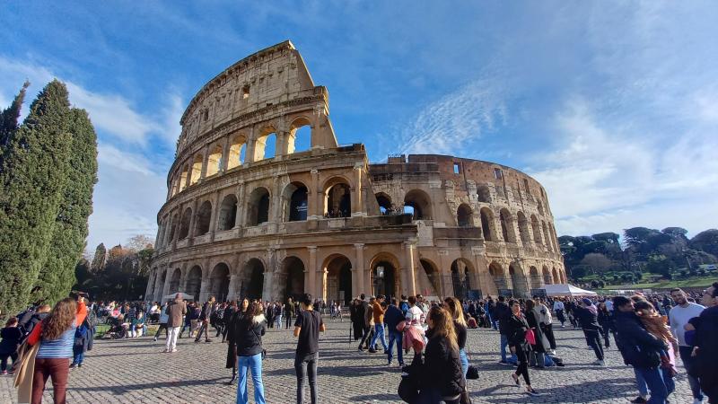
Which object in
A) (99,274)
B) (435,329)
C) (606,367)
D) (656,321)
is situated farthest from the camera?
(99,274)

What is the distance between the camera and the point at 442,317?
282 centimetres

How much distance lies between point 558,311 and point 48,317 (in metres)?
19.6

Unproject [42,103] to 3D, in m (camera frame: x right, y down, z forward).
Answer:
(-14.52, -4.51, 13.75)

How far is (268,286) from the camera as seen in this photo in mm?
16859

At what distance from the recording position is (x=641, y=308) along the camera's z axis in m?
4.29

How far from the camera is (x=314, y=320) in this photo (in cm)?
439

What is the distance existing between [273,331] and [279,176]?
9383 mm

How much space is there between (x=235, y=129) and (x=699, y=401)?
23936 millimetres

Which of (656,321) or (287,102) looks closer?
(656,321)

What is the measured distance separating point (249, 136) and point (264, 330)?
1917 centimetres

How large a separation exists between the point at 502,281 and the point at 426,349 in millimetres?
25001

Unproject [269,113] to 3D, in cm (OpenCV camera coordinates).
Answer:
(-619, -613, 2077)

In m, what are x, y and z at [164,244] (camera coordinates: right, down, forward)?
(-15.52, 3.40, 23.92)

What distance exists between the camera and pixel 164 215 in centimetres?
2619

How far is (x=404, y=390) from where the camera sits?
267 centimetres

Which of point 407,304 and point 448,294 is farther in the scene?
point 448,294

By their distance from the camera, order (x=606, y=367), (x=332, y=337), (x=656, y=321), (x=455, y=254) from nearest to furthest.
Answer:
1. (x=656, y=321)
2. (x=606, y=367)
3. (x=332, y=337)
4. (x=455, y=254)

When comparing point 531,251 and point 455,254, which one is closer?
point 455,254

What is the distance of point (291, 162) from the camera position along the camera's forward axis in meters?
18.6

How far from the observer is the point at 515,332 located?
17.0 feet

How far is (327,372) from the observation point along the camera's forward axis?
6.35m

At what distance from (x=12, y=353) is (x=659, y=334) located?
12199mm
